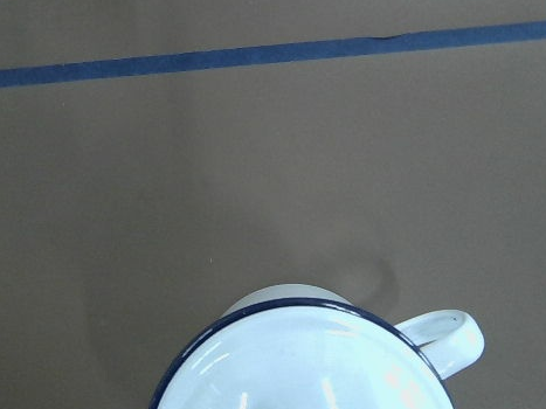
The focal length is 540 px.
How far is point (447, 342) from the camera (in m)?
0.22
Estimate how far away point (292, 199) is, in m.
0.29
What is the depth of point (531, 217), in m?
0.29
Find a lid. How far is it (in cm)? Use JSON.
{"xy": [288, 380], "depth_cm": 18.2}
